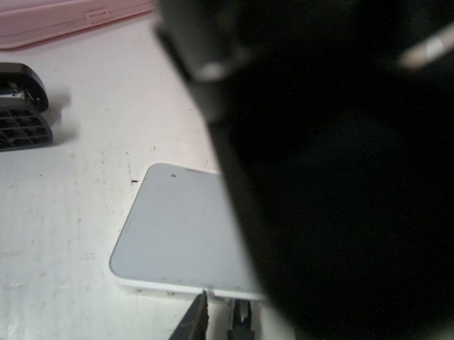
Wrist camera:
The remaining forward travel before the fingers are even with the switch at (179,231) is 34 mm.
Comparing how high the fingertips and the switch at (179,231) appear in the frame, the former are lower.
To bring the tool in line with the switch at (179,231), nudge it left.
